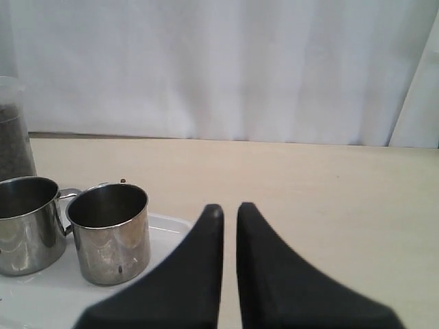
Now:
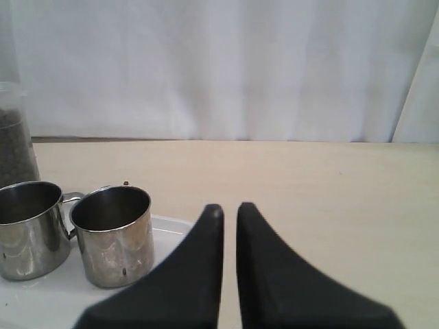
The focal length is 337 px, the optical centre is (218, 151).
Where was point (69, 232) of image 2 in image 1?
[65, 229]
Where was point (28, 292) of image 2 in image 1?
[22, 288]
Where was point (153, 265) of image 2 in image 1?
[149, 263]
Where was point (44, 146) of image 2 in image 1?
[41, 141]
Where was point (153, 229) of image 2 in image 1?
[150, 227]
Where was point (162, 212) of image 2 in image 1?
[160, 211]
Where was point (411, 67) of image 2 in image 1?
[409, 71]
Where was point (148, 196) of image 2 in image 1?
[145, 194]
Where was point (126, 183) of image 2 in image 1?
[123, 180]
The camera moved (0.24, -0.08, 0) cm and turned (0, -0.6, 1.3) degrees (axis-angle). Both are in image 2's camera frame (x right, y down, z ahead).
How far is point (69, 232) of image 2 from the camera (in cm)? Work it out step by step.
In image 1: (65, 229)
Lens distortion: small
Without the rotation = (65, 229) rotated by (0, 0.6, -1.3) degrees = (71, 232)
Parallax in x = 71 - 69 = 2 px, too small to triangulate
Estimated depth ≈ 42.9 cm
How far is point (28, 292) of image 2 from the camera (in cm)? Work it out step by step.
In image 1: (22, 288)
Lens distortion: small
Without the rotation = (22, 288) rotated by (0, 0.6, -1.3) degrees = (30, 292)
Parallax in x = 30 - 28 = 2 px, too small to triangulate
Estimated depth ≈ 36.0 cm
